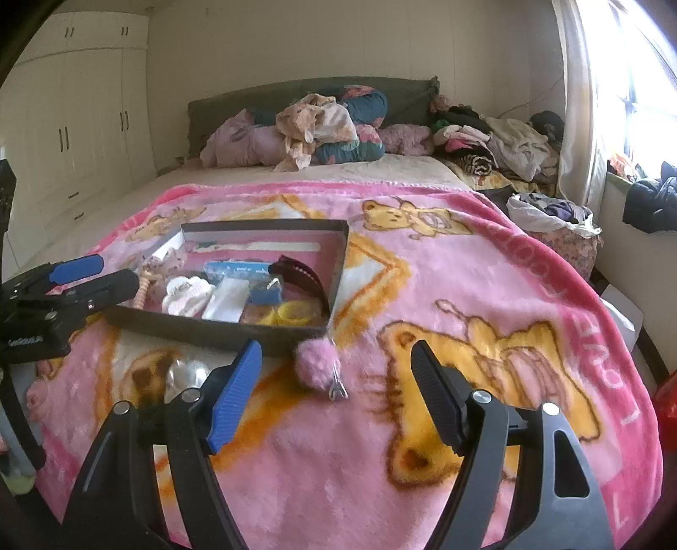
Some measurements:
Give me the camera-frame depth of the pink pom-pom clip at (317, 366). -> 6.7 in
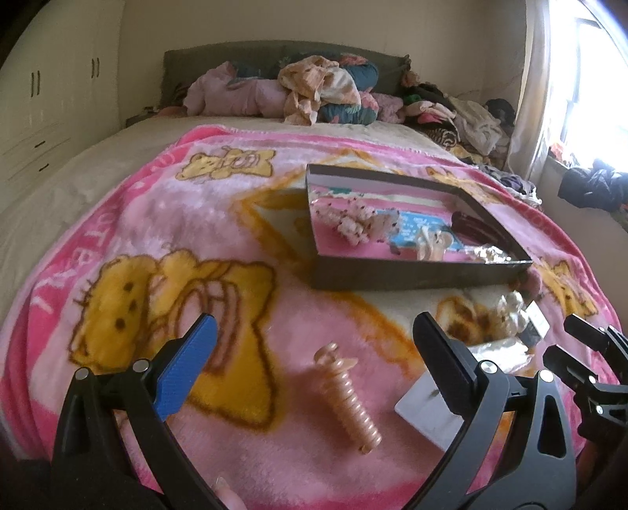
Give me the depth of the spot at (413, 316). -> 7.6 in
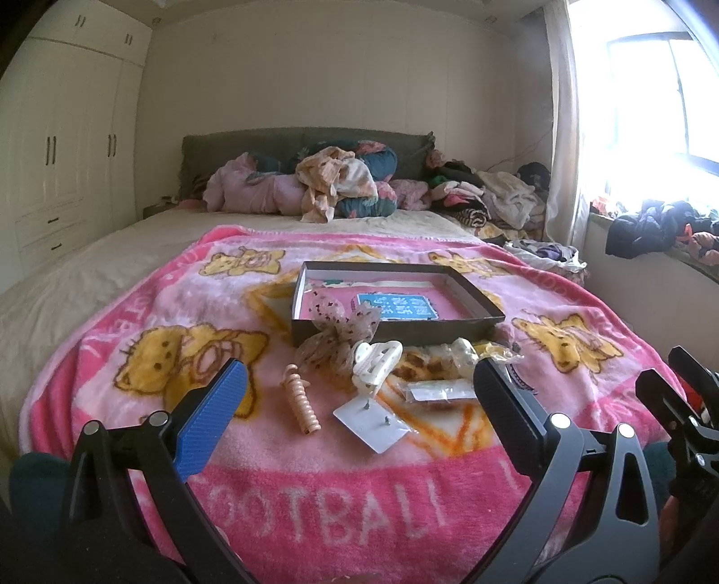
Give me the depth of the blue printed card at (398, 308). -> 17.3 in
